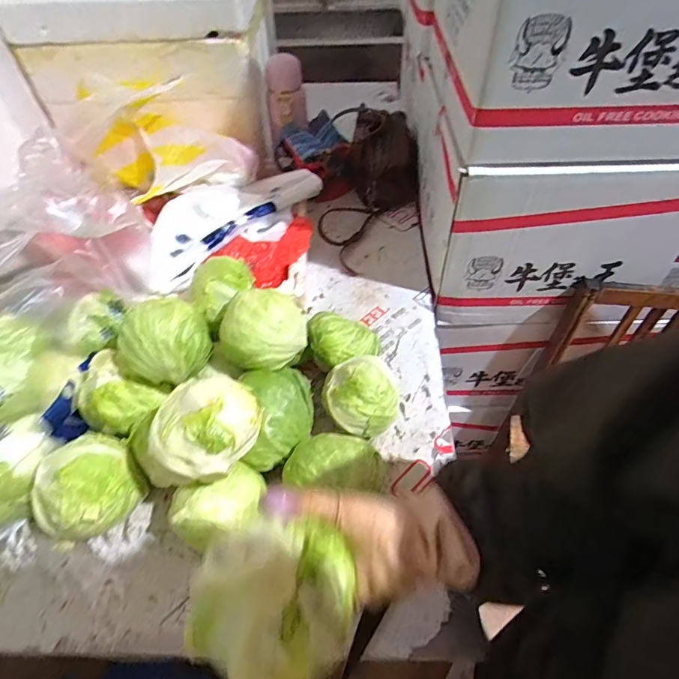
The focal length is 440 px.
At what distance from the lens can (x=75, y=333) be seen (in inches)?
24.29

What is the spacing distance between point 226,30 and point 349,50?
1.749 ft

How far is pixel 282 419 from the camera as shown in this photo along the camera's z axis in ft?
1.789

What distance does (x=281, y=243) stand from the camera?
2.549 ft

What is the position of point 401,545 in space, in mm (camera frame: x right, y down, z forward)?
(46, 152, 327)

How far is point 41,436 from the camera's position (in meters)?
0.537

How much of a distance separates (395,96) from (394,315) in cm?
64.6

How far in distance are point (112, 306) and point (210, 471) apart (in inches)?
12.87

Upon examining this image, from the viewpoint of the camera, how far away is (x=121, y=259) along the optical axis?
639mm

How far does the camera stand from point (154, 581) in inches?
20.10

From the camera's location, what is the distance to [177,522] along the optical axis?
47.1 cm

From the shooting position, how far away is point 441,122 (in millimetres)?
715

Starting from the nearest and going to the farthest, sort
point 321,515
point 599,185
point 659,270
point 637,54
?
point 321,515, point 637,54, point 599,185, point 659,270

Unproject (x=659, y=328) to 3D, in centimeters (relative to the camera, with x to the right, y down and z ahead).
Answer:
(61.3, -2.1, 84.9)

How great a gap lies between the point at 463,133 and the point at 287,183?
0.359m

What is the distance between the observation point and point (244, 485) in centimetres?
51.0

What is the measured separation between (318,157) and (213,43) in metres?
0.261

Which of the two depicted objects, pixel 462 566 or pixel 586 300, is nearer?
pixel 462 566

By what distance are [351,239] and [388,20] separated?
62.8 cm

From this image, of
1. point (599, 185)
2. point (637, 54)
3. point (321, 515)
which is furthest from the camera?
point (599, 185)

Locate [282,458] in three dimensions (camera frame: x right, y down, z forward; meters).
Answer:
(-0.071, 0.149, 0.556)

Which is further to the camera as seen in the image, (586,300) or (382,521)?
(586,300)

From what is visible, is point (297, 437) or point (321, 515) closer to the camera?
point (321, 515)
